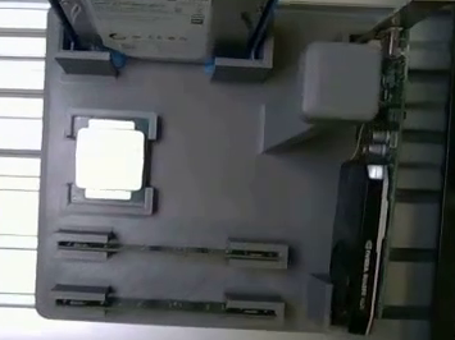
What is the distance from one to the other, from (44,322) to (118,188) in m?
0.108

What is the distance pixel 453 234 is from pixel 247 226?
0.420 feet

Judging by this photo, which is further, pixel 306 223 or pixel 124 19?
pixel 306 223

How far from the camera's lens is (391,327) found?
34.3 cm

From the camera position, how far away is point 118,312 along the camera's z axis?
1.050ft

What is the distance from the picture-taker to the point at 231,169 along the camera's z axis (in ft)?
1.083

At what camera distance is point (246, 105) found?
1.095 ft

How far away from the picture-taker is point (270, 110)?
1.048 feet

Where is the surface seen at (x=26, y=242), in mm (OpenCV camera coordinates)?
(-135, 48, 324)

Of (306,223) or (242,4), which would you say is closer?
(242,4)

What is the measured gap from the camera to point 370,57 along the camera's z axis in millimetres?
199

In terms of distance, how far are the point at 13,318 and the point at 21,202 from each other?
0.262 ft

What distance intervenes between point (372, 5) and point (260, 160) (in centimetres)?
12.6

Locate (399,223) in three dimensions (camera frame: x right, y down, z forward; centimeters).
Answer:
(11.3, 3.6, 34.8)

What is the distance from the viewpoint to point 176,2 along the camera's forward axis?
0.789 feet

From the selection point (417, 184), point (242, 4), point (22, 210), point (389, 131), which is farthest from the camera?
point (417, 184)

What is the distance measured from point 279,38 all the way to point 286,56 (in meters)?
0.012

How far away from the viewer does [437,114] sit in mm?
355

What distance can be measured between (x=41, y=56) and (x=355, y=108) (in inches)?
8.80

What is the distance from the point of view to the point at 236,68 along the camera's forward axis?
303 mm

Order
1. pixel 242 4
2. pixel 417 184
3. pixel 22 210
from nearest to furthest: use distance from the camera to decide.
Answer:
pixel 242 4
pixel 22 210
pixel 417 184

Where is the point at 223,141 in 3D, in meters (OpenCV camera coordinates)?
(-0.003, -0.018, 0.331)

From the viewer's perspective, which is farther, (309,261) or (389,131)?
(309,261)
